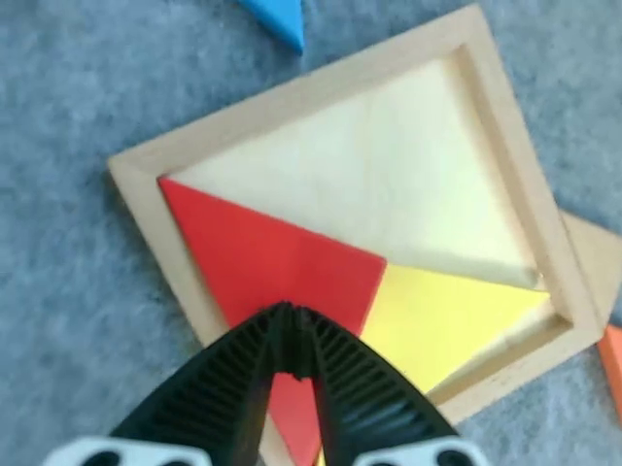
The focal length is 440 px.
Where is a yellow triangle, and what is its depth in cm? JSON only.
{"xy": [431, 320], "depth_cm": 13.8}
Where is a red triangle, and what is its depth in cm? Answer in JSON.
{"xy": [258, 261], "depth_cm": 12.5}
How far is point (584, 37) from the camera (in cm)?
15.6
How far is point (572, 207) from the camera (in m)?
0.158
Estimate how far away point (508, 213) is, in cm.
14.7
